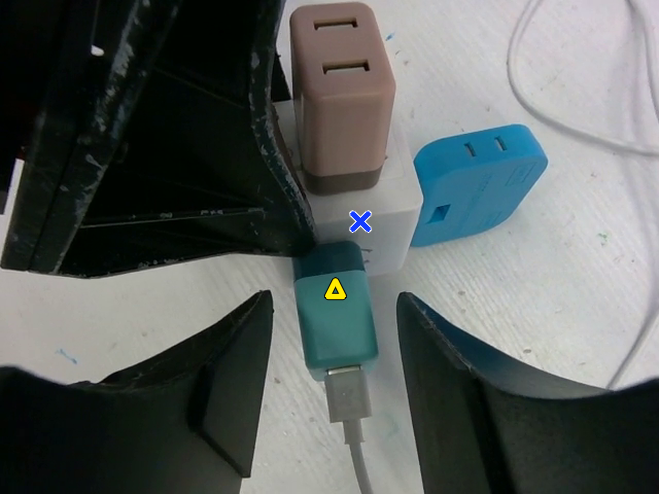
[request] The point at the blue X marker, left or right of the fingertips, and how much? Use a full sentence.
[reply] The lateral shift required before the jaws line up with the point at the blue X marker is 0.9 centimetres to the right.
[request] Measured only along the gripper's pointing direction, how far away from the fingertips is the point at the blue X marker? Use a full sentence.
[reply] The axial distance from the jaws to the point at the blue X marker is 1.6 centimetres.
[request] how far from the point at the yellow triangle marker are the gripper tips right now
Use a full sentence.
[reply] The distance from the fingertips to the point at the yellow triangle marker is 1.1 centimetres.
